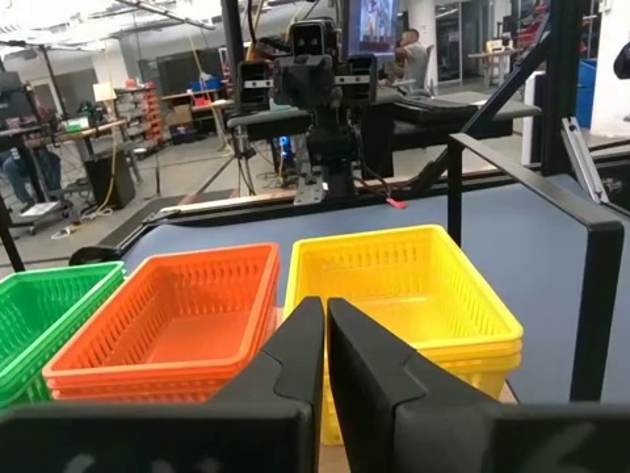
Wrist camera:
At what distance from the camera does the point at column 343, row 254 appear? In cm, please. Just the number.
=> 39.1
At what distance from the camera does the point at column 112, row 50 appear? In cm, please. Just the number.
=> 361.8
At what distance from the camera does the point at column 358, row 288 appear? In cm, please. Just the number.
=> 40.0
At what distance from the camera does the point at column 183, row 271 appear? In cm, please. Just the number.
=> 40.4
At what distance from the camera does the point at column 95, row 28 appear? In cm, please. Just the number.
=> 355.3
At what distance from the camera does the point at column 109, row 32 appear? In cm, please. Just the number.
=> 358.1
